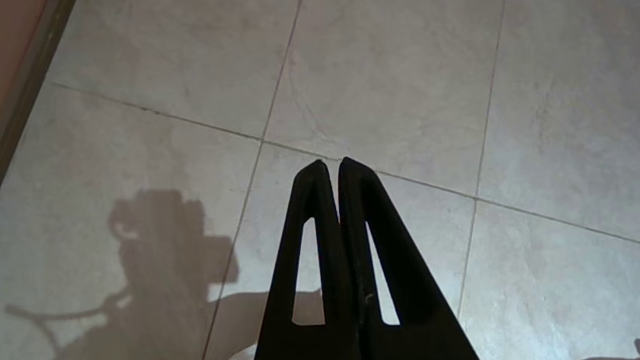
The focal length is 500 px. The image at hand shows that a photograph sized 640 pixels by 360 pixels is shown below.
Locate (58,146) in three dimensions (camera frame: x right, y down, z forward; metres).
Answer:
(-0.355, -0.046, 0.647)

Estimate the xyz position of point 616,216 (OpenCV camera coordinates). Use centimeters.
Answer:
(42.6, 5.4, 73.8)

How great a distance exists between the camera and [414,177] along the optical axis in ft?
2.329

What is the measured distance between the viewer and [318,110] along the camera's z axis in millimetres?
719

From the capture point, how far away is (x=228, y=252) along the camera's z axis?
64.2 centimetres

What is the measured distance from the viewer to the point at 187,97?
69.5cm

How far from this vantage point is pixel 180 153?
670 millimetres

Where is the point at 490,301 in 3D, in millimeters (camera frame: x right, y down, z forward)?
(226, 163, 671)

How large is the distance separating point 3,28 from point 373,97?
19.08 inches

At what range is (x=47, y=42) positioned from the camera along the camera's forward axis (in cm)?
65.8

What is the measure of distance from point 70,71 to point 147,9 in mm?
145

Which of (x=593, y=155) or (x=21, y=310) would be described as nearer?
(x=21, y=310)

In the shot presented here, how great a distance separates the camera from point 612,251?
721 mm

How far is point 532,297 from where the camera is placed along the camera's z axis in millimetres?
683

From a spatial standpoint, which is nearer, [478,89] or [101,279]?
[101,279]

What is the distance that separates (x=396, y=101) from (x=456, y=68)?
0.114m

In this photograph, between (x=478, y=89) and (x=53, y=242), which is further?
(x=478, y=89)

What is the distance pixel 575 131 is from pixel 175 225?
1.980ft

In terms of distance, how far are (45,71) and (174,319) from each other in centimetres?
39.0

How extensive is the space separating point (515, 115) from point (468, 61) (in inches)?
4.28

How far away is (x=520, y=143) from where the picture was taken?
751 mm
